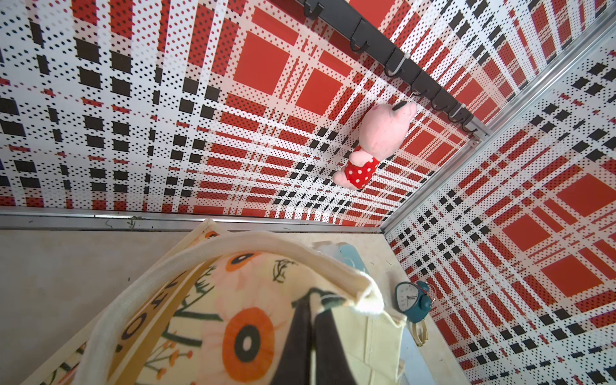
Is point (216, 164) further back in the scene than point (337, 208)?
no
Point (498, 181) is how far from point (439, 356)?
It comes to 49.7 centimetres.
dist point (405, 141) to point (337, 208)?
Around 28.5 centimetres.
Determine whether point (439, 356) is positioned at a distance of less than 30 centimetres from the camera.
no
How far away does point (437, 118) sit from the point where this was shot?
It's 56.0 centimetres away.
